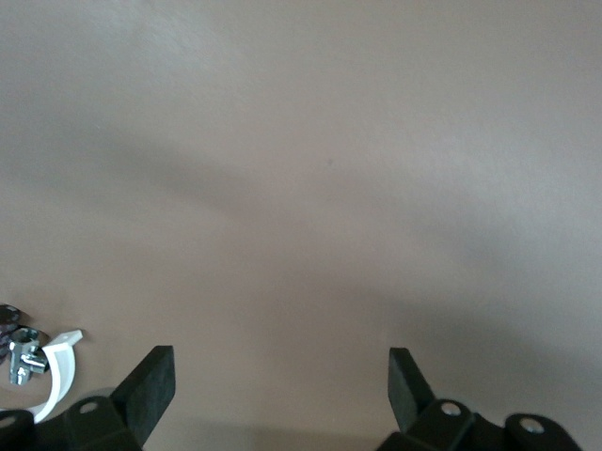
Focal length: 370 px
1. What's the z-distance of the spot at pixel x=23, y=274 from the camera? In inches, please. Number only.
14.0
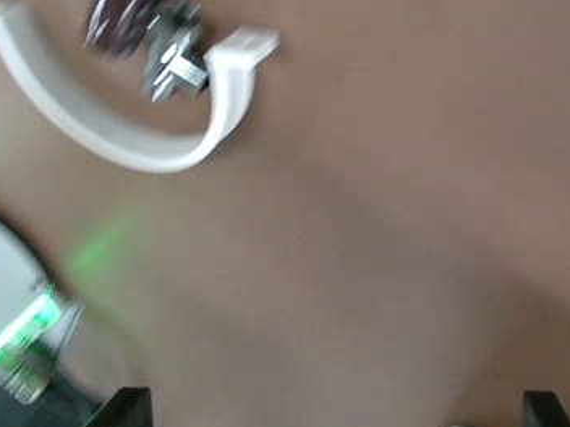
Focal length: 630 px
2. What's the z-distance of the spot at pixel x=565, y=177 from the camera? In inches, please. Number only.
11.4
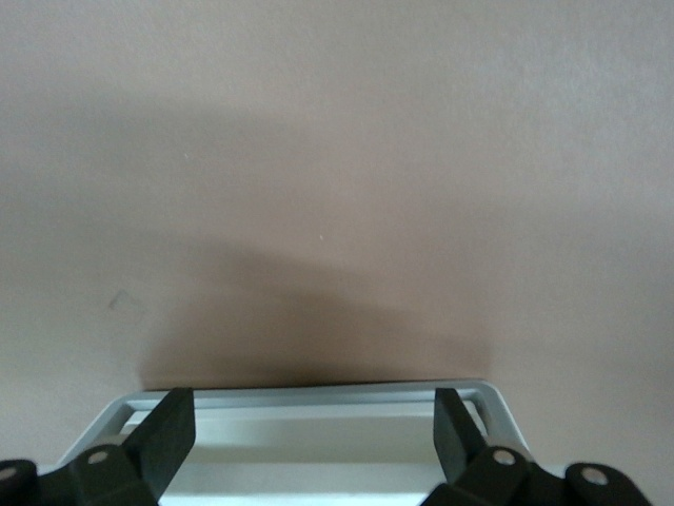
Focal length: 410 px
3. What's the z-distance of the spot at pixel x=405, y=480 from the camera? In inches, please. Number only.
9.5
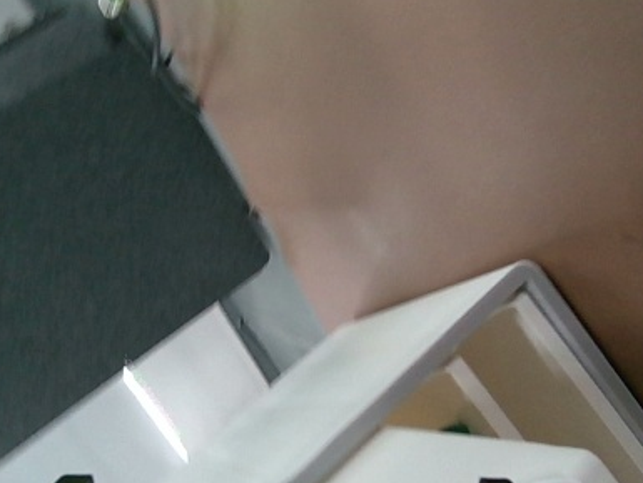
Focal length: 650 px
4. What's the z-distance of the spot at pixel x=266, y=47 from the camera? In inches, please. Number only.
21.4
